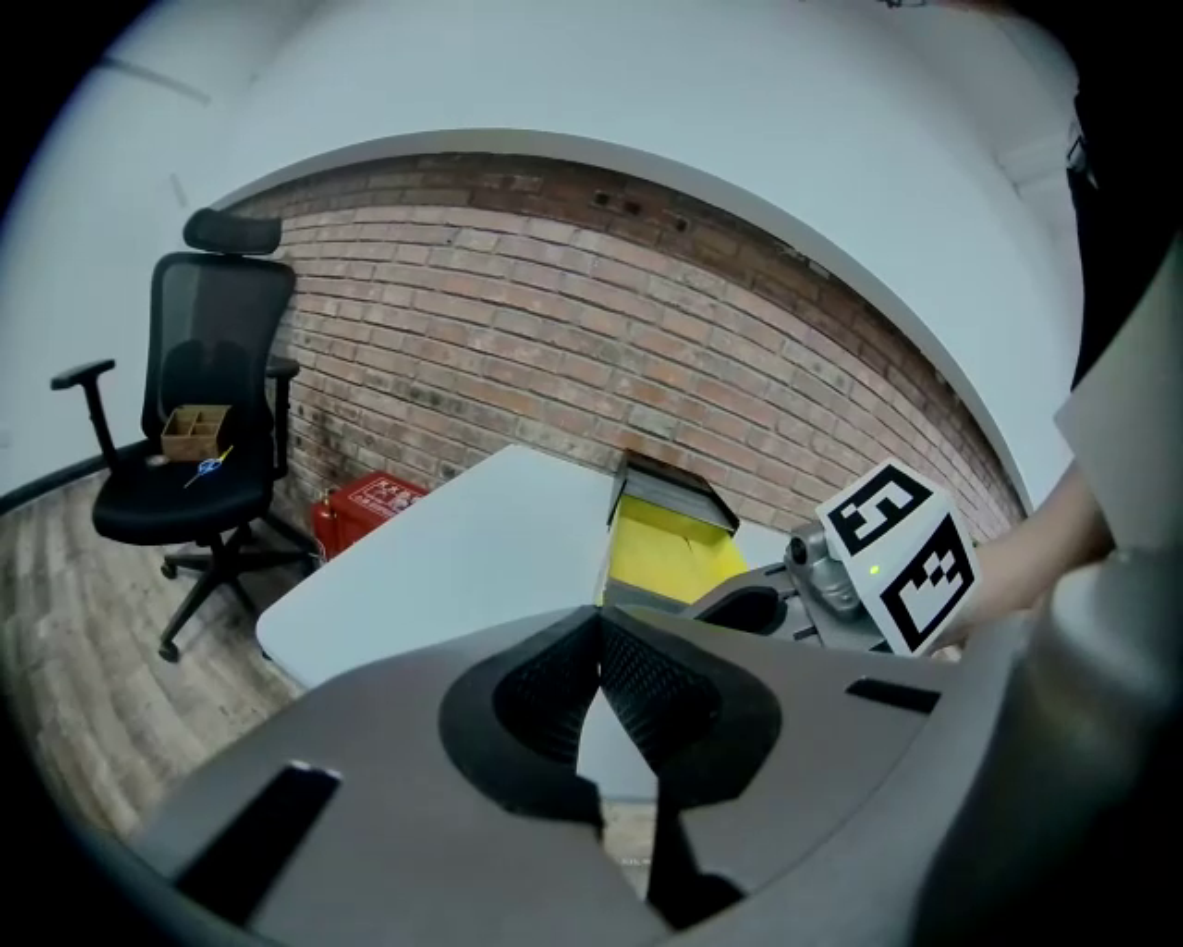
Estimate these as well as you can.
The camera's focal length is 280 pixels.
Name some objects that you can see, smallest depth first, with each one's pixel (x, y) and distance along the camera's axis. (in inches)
yellow and black box: [671, 542]; 17.0 in
red box: [350, 513]; 21.1 in

